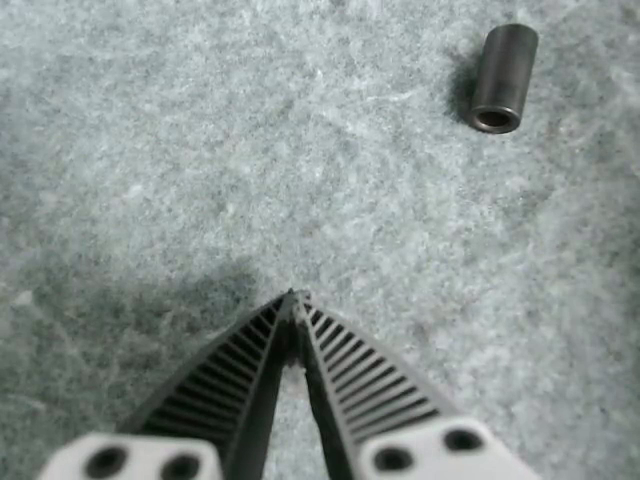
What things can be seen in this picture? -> a small metal tube, gripper fingers, a mottled grey surface
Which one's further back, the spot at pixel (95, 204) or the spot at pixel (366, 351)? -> the spot at pixel (95, 204)
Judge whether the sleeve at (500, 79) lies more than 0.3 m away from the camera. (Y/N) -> N
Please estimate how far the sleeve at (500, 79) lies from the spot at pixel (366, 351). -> approximately 0.107 m
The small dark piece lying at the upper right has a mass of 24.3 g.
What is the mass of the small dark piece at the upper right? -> 24.3 g
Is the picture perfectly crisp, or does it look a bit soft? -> a bit soft
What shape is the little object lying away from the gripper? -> a hollow cylinder
